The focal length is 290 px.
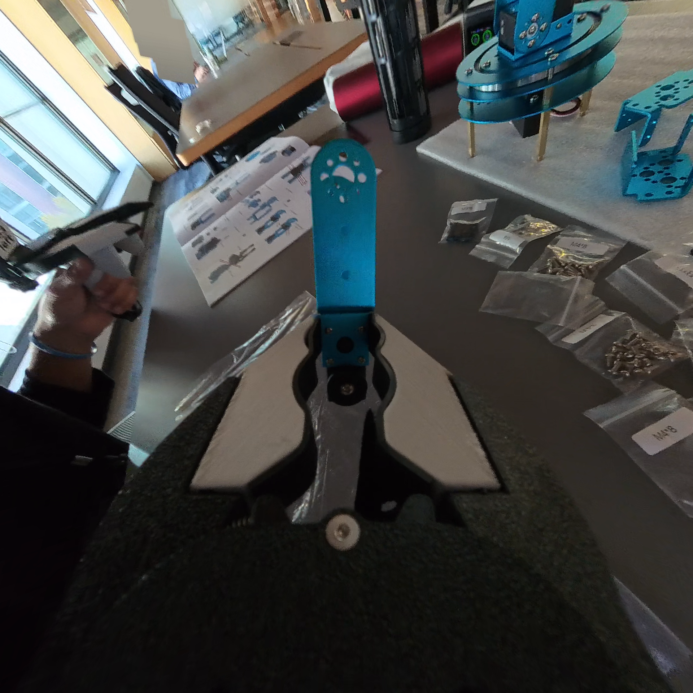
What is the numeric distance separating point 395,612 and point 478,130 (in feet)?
1.44

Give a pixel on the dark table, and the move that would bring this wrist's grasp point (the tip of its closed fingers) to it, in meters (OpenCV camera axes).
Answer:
(431, 300), offset (0.071, -0.023, 0.087)

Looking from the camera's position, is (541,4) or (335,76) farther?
(335,76)

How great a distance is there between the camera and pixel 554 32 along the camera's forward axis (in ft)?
0.74

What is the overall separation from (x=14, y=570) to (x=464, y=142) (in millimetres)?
567

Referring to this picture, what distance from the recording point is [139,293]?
2.35m

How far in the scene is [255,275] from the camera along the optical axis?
36.5 centimetres

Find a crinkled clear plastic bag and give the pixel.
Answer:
(262, 345)

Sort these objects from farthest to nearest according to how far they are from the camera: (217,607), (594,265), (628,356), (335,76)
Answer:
(335,76) → (594,265) → (628,356) → (217,607)

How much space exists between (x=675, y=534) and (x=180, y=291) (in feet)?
1.66

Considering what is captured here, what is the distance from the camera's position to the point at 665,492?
0.428 feet

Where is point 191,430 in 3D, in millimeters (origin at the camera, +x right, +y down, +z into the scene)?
(-40, 22, 76)

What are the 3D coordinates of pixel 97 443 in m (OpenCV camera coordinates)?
(-0.279, 0.109, 0.326)

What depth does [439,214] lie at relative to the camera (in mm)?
293

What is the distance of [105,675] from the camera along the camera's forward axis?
0.04m

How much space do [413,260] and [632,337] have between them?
0.540ft

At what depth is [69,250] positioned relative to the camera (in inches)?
12.21

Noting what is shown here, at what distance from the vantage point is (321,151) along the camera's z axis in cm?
11.1

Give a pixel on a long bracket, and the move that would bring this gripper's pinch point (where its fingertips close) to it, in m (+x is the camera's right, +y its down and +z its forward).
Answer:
(343, 232), offset (0.000, -0.032, -0.031)

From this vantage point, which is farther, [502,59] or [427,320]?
[502,59]
